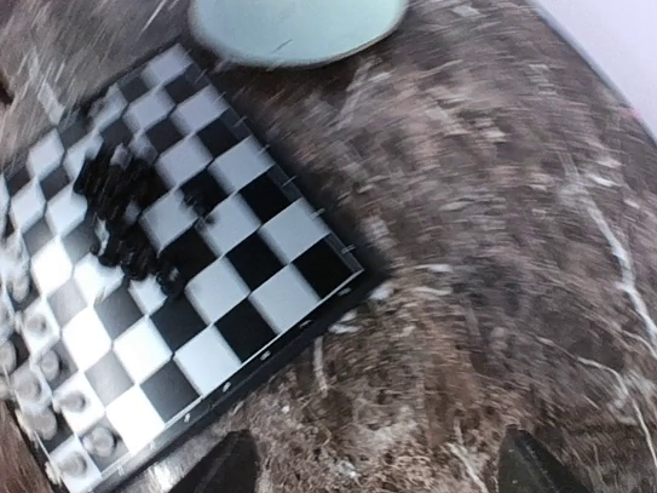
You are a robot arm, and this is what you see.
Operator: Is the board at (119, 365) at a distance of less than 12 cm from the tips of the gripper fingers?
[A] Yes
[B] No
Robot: [B]
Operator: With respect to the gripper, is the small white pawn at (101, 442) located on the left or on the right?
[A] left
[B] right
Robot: [A]
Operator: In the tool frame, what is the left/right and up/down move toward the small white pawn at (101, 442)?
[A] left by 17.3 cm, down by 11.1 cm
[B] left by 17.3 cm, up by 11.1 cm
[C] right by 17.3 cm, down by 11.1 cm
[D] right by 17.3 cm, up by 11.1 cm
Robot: [A]
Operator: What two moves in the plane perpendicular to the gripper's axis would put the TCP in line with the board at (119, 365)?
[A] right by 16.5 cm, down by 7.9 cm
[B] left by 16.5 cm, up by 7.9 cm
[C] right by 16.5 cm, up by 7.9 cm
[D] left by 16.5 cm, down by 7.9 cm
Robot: [D]
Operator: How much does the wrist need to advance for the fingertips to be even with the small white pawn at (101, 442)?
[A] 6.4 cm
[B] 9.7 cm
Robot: [A]
